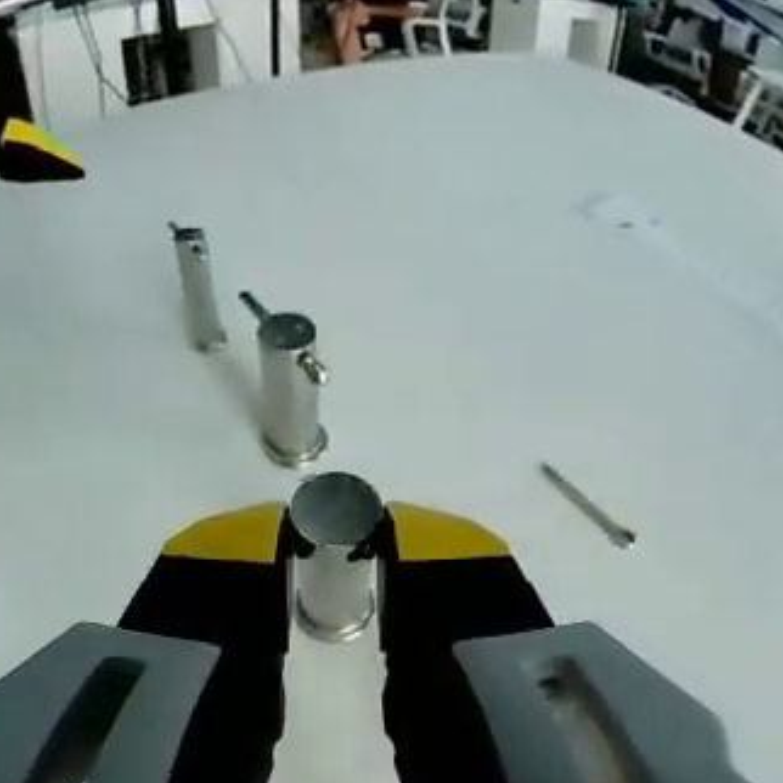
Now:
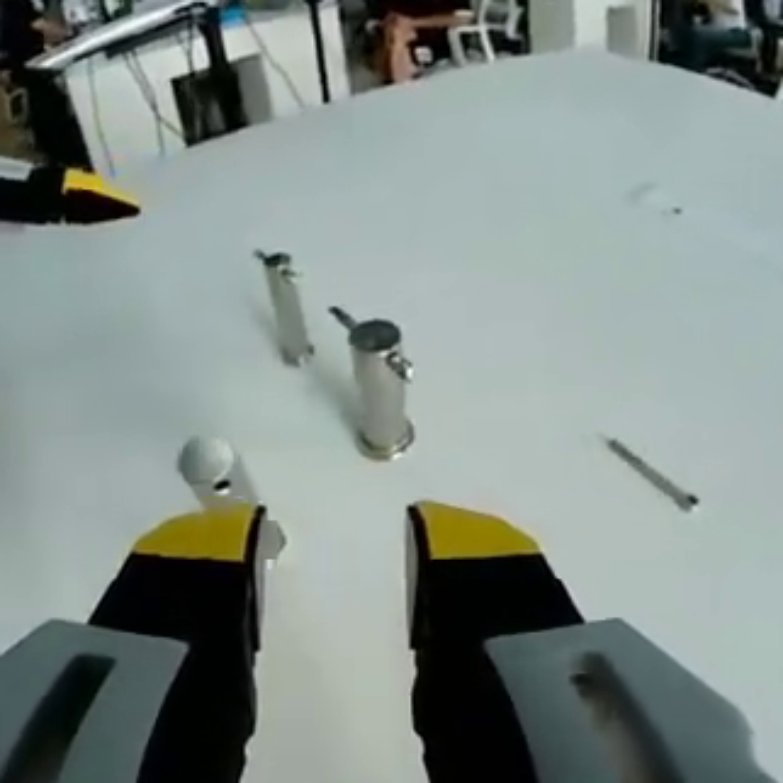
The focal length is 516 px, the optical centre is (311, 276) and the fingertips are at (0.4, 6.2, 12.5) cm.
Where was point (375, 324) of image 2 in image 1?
[288, 318]
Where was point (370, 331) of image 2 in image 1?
[282, 326]
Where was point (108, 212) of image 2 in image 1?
[48, 172]
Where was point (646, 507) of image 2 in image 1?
[579, 539]
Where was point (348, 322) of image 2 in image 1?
[260, 312]
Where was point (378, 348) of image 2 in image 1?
[288, 346]
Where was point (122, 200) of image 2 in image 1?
[65, 160]
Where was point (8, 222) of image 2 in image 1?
out of view
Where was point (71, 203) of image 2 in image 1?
[9, 157]
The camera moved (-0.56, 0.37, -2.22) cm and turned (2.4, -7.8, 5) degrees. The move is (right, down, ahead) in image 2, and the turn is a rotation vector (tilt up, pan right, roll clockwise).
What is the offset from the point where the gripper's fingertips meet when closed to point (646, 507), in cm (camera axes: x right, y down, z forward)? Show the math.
Match in image 1: (579, 539)
Lens distortion: too large to triangulate
Estimated depth ≈ 16.3 cm
Right of the camera ≈ 13.8 cm
Down from the camera ≈ 9.5 cm
Offset = (right, down, depth) - fingertips = (13.8, 9.5, 16.3) - (0.4, 6.2, 12.5) = (13.4, 3.3, 3.8) cm
If I closed now, would that point be between the fingertips? no
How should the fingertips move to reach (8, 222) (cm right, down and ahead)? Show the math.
Match in image 1: out of view, so can't triangulate
Estimated depth ≈ 25.3 cm
Right of the camera ≈ -17.1 cm
Down from the camera ≈ -3.0 cm
Offset = (right, down, depth) - fingertips = (-17.1, -3.0, 25.3) - (0.4, 6.2, 12.5) = (-17.5, -9.2, 12.8) cm
If I closed now, would that point be between the fingertips? no
